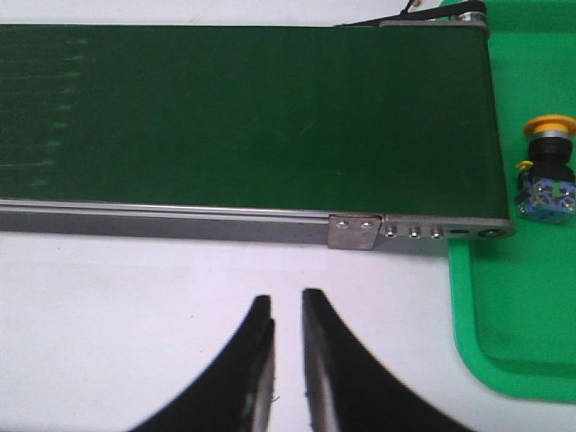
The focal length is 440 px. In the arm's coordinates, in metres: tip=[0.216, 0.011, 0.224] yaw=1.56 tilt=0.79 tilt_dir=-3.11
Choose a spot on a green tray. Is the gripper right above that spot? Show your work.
Green tray: at (513, 283)
Going straight down, the gripper lands at: (307, 370)
Gap right in the picture ≈ 0.148 m
Gap up in the picture ≈ 0.061 m
Picture right, in the arm's axes = (cos(yaw), sin(yaw)) = (cos(1.56), sin(1.56)) = (0.011, 1.000)
Picture up, in the arm's axes = (-sin(yaw), cos(yaw)) = (-1.000, 0.011)
Move = gap right · picture right + gap up · picture up = 0.148 · (0.011, 1.000) + 0.061 · (-1.000, 0.011) = (-0.059, 0.149) m
Goal = tip + move = (0.216, 0.011) + (-0.059, 0.149) = (0.157, 0.160) m
Distance to move = √((-0.059)² + 0.149²) = 0.160 m
Lined up (within 0.02 m)? 0.160 ≥ 0.02, so no
